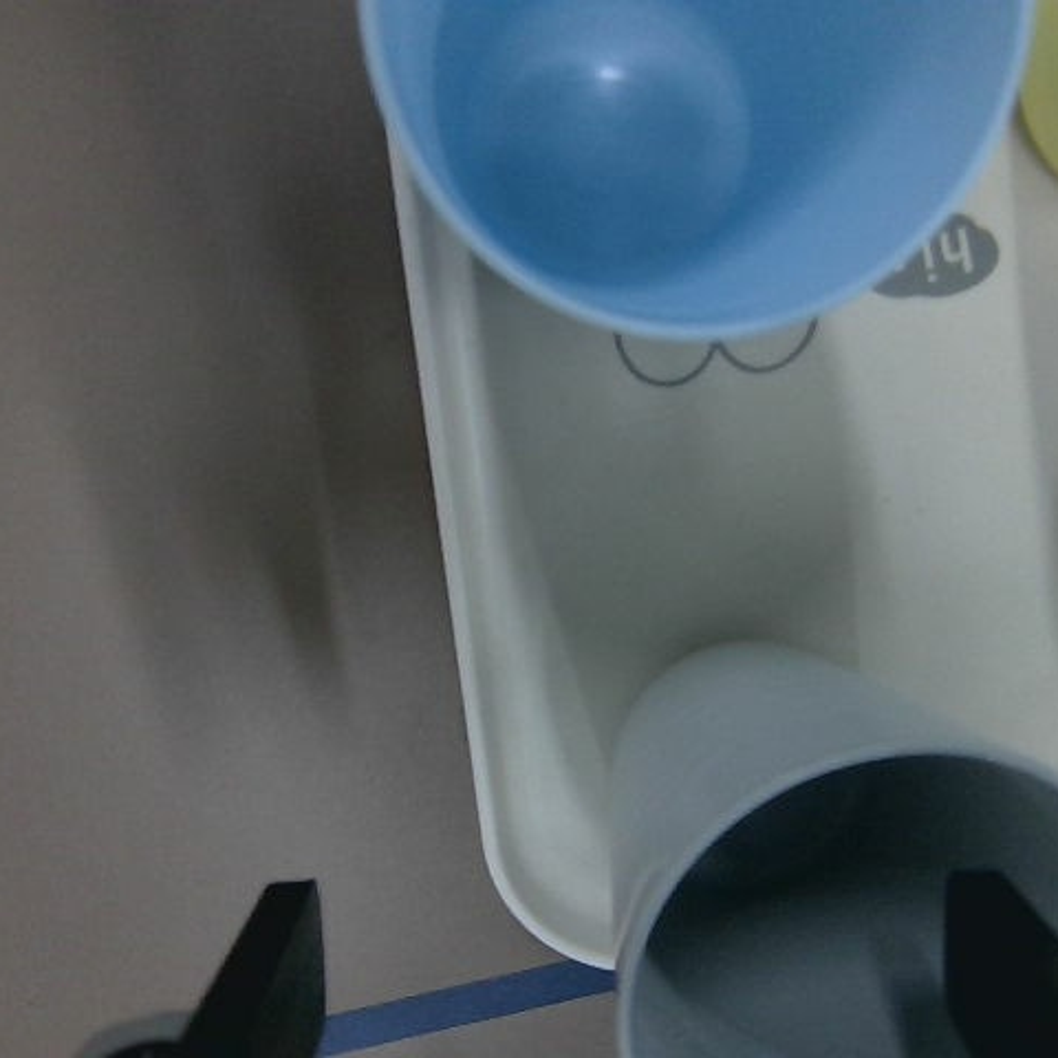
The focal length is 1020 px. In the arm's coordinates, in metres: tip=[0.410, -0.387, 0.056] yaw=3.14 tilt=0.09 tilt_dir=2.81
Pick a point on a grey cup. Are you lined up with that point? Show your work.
Grey cup: at (829, 884)
Where the gripper would land: (627, 899)
Gap right in the picture ≈ 0.048 m
Gap up in the picture ≈ -0.022 m
Picture right, in the arm's axes = (cos(yaw), sin(yaw)) = (cos(3.14), sin(3.14)) = (-1.000, 0.002)
Picture up, in the arm's axes = (-sin(yaw), cos(yaw)) = (-0.002, -1.000)
Move = gap right × picture right + gap up × picture up = 0.048 × (-1.000, 0.002) + (-0.022) × (-0.002, -1.000) = (-0.048, 0.022) m
New position = tip + move = (0.410, -0.387) + (-0.048, 0.022) = (0.362, -0.365) m
Distance to move = √((-0.048)² + 0.022²) = 0.053 m
Lined up (within 0.02 m)? 0.053 ≥ 0.02, so no
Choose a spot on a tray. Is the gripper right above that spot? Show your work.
Tray: at (501, 664)
Where the gripper would land: (627, 899)
Gap right in the picture ≈ -0.017 m
Gap up in the picture ≈ 0.023 m
Picture right, in the arm's axes = (cos(yaw), sin(yaw)) = (cos(3.14), sin(3.14)) = (-1.000, 0.002)
Picture up, in the arm's axes = (-sin(yaw), cos(yaw)) = (-0.002, -1.000)
Move = gap right × picture right + gap up × picture up = -0.017 × (-1.000, 0.002) + 0.023 × (-0.002, -1.000) = (0.017, -0.023) m
New position = tip + move = (0.410, -0.387) + (0.017, -0.023) = (0.427, -0.410) m
Distance to move = √(0.017² + (-0.023)²) = 0.029 m
Lined up (within 0.02 m)? 0.029 ≥ 0.02, so no
